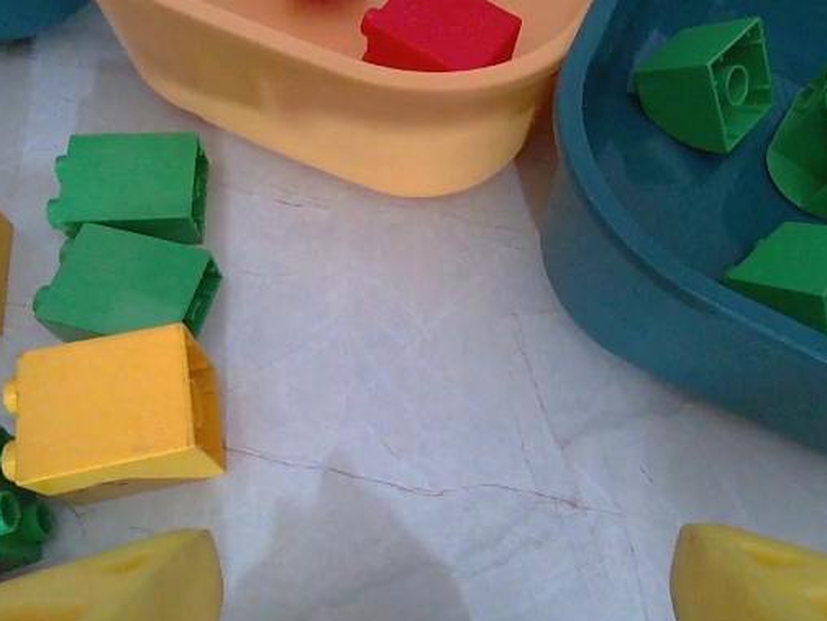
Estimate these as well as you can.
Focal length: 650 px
In which direction, right or left, would the orange-yellow container @ [248, 53] travel across the frame if it were taken away from the middle? -> Left
Suppose the picture is mirrored left-to-right. Is the small green plastic brick @ [135, 183] then to the right or left of the red lego @ [434, 27]? -> Right
Using screen coordinates where y increases downward, is the dy needed to move a cursor from the small green plastic brick @ [135, 183] to the red lego @ [434, 27] positive or negative? -> Negative
In pixel coordinates, is x of the small green plastic brick @ [135, 183] minus x of the red lego @ [434, 27] negative or positive? -> Negative
